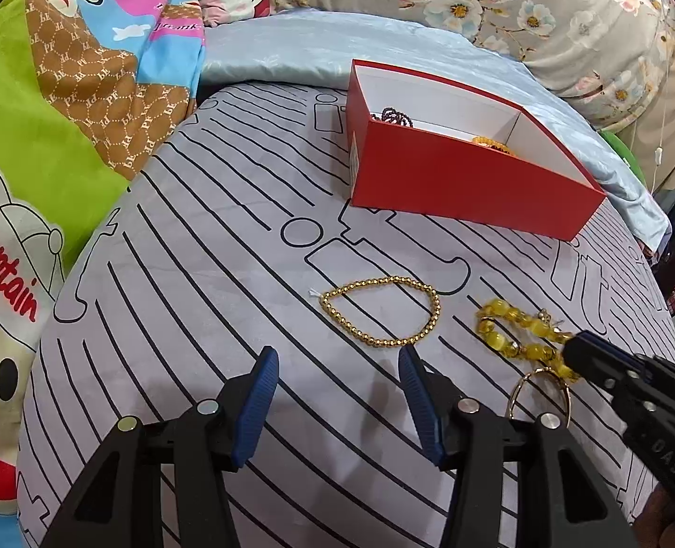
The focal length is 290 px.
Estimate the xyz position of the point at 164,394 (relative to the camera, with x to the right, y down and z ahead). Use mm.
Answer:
(-80, 55, 108)

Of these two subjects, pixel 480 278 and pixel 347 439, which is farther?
pixel 480 278

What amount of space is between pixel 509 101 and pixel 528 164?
201 mm

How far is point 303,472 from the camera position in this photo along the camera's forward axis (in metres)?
0.101

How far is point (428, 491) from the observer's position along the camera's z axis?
0.328 feet

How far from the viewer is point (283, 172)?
0.205 metres

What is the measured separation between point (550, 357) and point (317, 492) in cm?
15.4

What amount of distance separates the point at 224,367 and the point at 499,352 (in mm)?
148

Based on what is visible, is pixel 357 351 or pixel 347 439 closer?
pixel 347 439

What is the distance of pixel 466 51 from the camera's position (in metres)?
0.678

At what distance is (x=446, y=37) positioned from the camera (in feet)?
2.366

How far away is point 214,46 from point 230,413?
53.3cm

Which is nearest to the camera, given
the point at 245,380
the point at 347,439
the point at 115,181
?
the point at 245,380

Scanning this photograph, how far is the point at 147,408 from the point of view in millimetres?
102

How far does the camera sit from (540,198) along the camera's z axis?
0.178m

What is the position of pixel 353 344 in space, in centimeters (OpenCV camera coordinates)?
(0.8, 3.4, 13.8)

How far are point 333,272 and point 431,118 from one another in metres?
0.259

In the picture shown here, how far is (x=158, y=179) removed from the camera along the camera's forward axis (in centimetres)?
18.5

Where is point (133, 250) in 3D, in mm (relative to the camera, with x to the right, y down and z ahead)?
(-126, -15, 146)

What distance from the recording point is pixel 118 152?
239mm

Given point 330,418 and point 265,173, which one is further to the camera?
point 265,173

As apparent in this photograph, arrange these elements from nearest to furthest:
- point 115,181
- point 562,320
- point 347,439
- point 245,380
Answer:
1. point 245,380
2. point 347,439
3. point 562,320
4. point 115,181

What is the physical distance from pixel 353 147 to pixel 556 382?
218 mm
